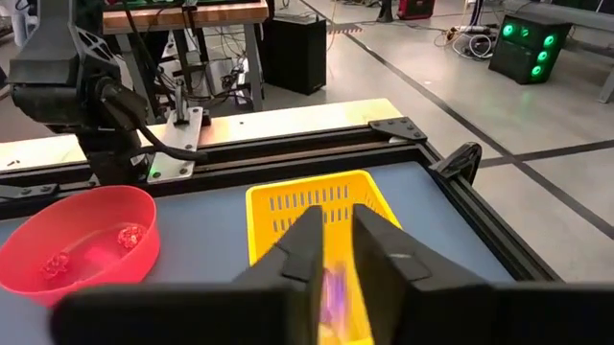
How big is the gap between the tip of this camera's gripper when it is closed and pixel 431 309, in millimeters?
58

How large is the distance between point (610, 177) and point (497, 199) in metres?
0.675

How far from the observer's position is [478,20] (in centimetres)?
369.4

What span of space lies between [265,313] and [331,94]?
8.875 feet

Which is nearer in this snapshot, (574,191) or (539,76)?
(574,191)

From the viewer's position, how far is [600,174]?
1.646 m

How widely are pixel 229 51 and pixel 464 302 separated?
3.417 metres

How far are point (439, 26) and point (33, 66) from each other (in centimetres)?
509.0

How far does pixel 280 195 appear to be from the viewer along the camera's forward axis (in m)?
0.283

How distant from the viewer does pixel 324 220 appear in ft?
0.996

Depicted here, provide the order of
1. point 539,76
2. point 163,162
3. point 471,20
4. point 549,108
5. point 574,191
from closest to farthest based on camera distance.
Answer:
1. point 163,162
2. point 574,191
3. point 549,108
4. point 539,76
5. point 471,20

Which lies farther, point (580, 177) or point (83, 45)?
point (580, 177)

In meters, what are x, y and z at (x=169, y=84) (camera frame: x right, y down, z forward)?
(-0.212, -0.136, 0.492)

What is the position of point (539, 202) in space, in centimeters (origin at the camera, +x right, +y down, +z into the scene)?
(113.2, 15.0, 149.4)

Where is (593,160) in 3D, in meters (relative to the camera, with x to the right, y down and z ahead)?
(1.632, -0.062, 1.752)

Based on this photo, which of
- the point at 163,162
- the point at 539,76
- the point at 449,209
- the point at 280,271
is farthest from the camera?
the point at 539,76

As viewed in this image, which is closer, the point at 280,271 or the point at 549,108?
the point at 280,271

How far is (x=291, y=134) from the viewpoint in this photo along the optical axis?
0.432m

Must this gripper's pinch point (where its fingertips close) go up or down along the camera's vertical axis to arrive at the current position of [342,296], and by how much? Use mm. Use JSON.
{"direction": "down", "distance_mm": 83}

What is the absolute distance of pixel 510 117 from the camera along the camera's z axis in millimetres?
2212

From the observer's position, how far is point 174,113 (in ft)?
1.546

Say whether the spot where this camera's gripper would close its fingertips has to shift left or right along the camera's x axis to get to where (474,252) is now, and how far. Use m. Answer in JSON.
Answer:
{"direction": "right", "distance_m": 0.144}

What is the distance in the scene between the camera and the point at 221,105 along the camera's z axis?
2.166 m

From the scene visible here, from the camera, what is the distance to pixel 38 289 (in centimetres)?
25.6

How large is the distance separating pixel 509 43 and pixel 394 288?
3486 millimetres

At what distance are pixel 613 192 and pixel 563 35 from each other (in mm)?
1628

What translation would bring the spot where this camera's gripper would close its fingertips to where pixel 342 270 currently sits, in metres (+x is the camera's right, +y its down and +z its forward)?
(0.023, 0.068, 0.165)
